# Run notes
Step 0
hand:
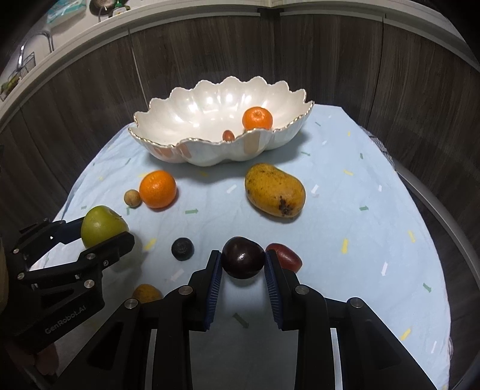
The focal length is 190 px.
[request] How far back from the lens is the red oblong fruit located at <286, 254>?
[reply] 14.0cm
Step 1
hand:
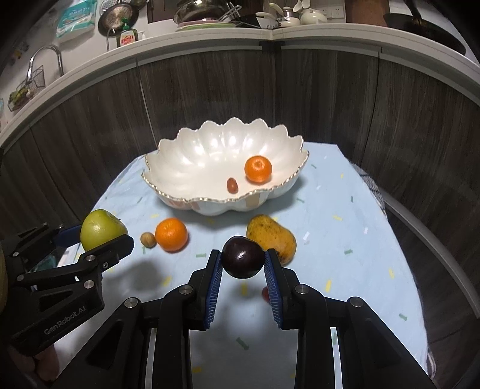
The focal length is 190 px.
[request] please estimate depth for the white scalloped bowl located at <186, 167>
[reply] 36.3cm
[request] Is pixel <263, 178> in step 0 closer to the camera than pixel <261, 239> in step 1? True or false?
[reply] true
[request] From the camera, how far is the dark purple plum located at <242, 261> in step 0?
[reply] 10.9cm
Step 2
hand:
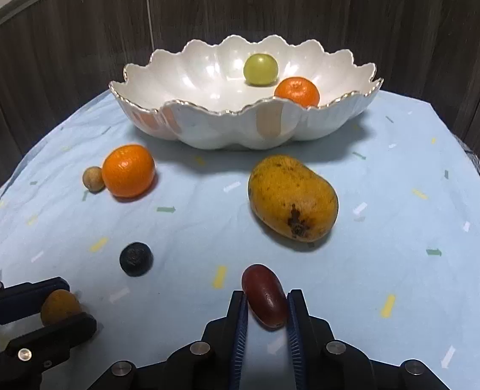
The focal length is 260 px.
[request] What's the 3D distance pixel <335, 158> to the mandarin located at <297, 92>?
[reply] 7.8cm
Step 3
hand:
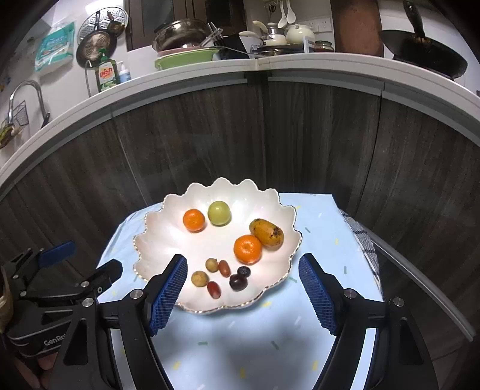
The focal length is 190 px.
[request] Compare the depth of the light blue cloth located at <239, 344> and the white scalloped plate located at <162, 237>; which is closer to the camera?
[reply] the light blue cloth
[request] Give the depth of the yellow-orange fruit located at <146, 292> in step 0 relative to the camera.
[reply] 11.8cm
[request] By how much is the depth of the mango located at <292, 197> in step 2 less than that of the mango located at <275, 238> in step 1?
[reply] 5.9cm
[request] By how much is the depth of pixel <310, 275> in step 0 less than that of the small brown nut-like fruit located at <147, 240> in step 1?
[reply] 8.8cm
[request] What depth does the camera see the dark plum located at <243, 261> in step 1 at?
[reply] 10.7cm
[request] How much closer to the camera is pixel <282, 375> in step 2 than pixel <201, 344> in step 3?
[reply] 10.8cm
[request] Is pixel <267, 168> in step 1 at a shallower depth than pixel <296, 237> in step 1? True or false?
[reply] false
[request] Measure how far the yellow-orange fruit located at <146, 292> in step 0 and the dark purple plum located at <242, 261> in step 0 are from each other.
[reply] 8.2cm
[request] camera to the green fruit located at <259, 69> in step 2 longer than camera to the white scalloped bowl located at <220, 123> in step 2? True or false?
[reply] true
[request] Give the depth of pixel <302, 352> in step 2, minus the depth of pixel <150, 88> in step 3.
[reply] -26.0cm
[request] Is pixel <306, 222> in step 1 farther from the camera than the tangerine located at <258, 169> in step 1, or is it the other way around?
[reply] the tangerine located at <258, 169> in step 1
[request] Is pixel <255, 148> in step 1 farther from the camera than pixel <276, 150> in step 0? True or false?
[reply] true
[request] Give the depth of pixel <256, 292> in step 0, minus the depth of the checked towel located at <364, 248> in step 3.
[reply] -15.7cm
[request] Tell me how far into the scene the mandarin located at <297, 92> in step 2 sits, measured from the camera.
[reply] 24.0cm
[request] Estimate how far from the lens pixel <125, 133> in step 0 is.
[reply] 34.1cm
